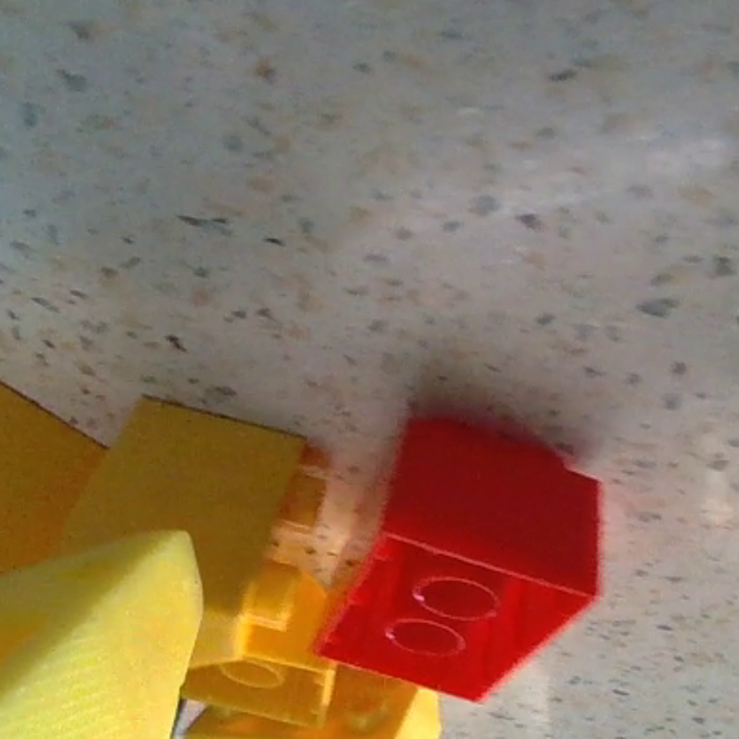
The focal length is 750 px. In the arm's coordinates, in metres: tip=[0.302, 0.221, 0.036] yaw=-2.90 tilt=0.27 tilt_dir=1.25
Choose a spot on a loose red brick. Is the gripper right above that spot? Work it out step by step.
Loose red brick: at (472, 558)
Where the gripper would land: (486, 499)
Offset right in the picture ≈ -0.001 m
Offset up in the picture ≈ -0.004 m
Picture right, in the arm's axes = (cos(yaw), sin(yaw)) = (cos(-2.90), sin(-2.90)) = (-0.971, -0.239)
Picture up, in the arm's axes = (-sin(yaw), cos(yaw)) = (0.239, -0.971)
Move = offset right × picture right + offset up × picture up = -0.001 × (-0.971, -0.239) + (-0.004) × (0.239, -0.971) = (0.000, 0.004) m
New position = tip + move = (0.302, 0.221) + (0.000, 0.004) = (0.302, 0.225) m
Distance to move = √(0.000² + 0.004²) = 0.004 m
Lined up (within 0.02 m)? 0.004 < 0.02, so yes
